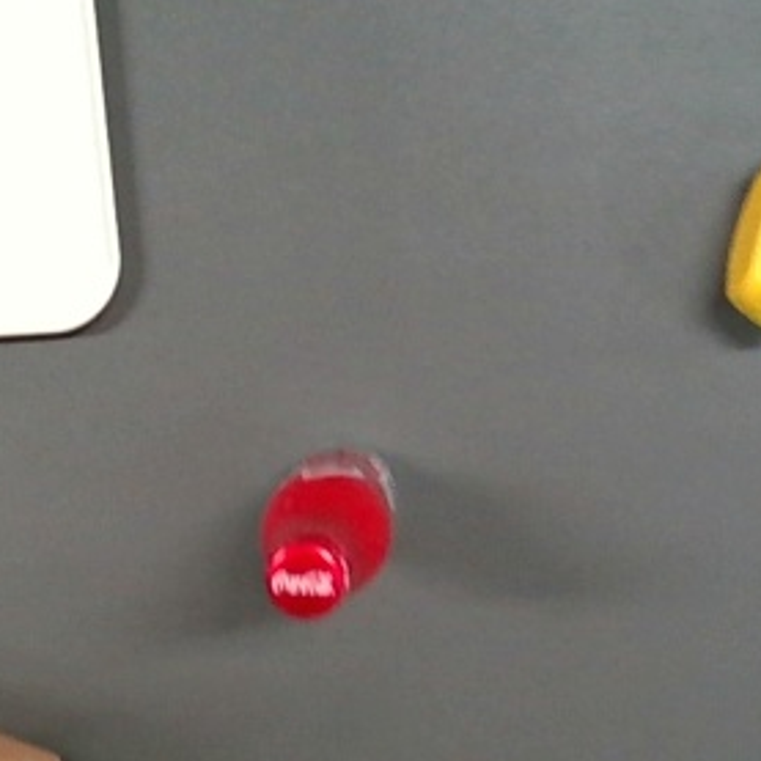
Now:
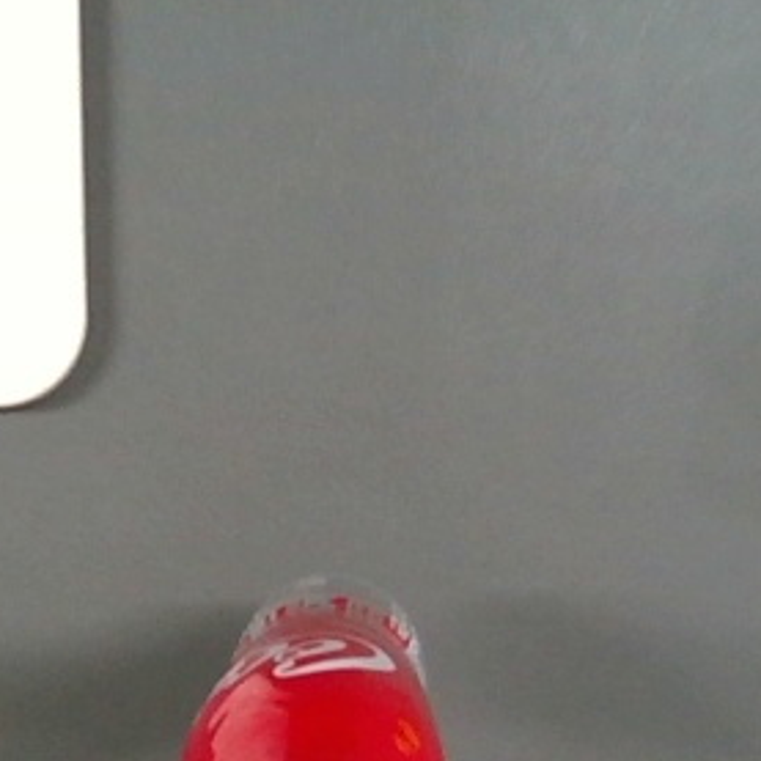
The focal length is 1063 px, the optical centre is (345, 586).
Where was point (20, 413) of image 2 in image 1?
[75, 337]
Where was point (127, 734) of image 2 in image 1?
[179, 590]
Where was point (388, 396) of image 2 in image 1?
[362, 299]
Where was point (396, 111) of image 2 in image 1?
[348, 70]
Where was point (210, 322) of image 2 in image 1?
[217, 252]
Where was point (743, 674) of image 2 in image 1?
[674, 504]
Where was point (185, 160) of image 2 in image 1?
[187, 126]
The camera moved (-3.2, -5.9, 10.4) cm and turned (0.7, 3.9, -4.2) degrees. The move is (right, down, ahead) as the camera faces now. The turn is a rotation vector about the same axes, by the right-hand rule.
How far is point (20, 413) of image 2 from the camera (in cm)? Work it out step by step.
In image 1: (75, 337)
Lens distortion: small
Corrected for the turn = (75, 337) rotated by (-0.7, -3.9, 4.2) degrees = (16, 324)
Parallax in y = 324 − 413 = -89 px
Pixels from centre = 324 − 586 = -262 px
Depth = (focal length × move down − pixels from centre × move ahead) ÷ parallax = (1063 × (-5.9) − (-262) × 10.4) ÷ (-89) = (-6271.7 − (-2724.8)) ÷ (-89) = -3546.9 ÷ (-89) = 39.9 cm
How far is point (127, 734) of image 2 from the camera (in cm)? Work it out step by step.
In image 1: (179, 590)
Lens distortion: small
Corrected for the turn = (179, 590) rotated by (-0.7, -3.9, 4.2) degrees = (104, 588)
Parallax in y = 588 − 734 = -146 px
Pixels from centre = 588 − 586 = 2 px
Depth = (focal length × move down − pixels from centre × move ahead) ÷ parallax = (1063 × (-5.9) − 2 × 10.4) ÷ (-146) = (-6271.7 − 20.8) ÷ (-146) = -6292.5 ÷ (-146) = 43.1 cm
